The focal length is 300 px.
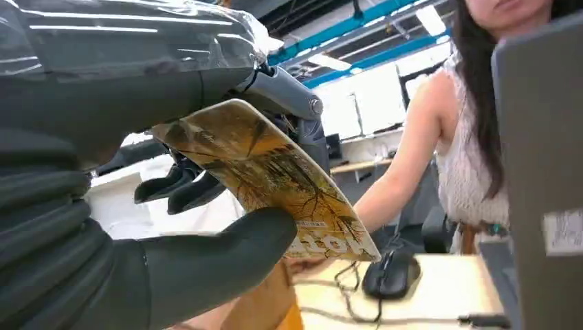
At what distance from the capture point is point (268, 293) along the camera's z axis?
0.747ft

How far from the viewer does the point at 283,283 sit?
0.801 feet
